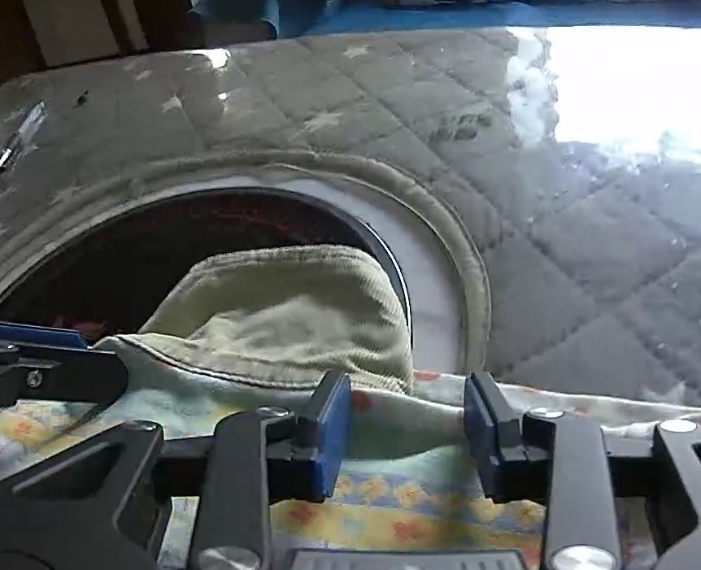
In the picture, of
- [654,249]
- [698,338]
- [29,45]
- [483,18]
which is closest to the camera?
[698,338]

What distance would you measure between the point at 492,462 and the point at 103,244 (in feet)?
0.906

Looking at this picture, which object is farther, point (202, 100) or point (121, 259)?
point (202, 100)

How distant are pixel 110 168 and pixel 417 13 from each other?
4.158 ft

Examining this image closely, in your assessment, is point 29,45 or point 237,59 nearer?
point 237,59

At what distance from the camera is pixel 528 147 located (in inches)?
11.16

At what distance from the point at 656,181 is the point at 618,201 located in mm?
25

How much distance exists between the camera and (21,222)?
13.92 inches

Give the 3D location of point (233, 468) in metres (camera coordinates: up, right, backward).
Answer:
(-0.026, -0.017, -0.081)

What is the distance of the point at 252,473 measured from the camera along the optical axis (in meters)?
0.080

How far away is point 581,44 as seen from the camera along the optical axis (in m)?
0.368

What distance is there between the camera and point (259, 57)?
1.557 ft

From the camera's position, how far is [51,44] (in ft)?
8.780

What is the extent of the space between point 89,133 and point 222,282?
0.933 ft

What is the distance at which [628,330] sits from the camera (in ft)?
0.618

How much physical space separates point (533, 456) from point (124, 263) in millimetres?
251

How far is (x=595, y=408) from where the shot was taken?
0.156m

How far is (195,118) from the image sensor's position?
1.327 feet

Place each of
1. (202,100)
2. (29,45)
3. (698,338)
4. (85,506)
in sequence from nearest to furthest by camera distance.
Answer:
1. (85,506)
2. (698,338)
3. (202,100)
4. (29,45)

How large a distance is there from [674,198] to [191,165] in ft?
0.881

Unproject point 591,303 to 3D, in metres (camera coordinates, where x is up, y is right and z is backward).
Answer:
(-0.007, 0.085, -0.202)

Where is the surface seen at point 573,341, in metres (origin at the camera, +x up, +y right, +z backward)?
(-0.020, 0.074, -0.191)
